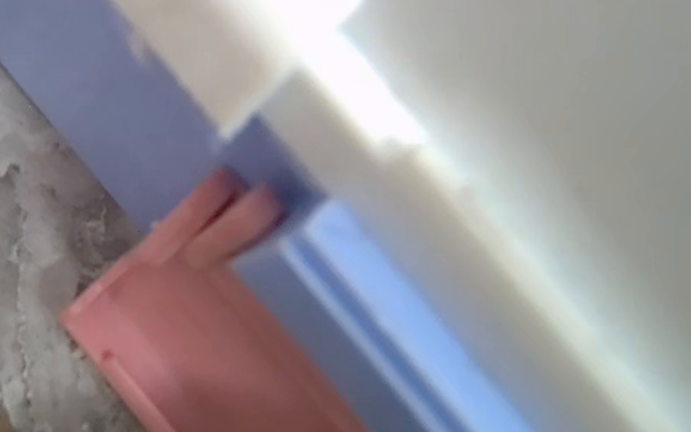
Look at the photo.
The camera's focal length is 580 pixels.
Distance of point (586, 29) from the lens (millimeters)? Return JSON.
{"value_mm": 45}
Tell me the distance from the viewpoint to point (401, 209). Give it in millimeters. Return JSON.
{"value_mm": 53}
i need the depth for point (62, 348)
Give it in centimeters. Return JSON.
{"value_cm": 10.1}
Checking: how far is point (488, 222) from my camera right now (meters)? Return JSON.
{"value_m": 0.052}
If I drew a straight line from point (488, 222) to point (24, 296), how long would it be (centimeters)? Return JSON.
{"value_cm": 8.6}
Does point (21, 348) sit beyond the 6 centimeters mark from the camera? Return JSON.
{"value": true}
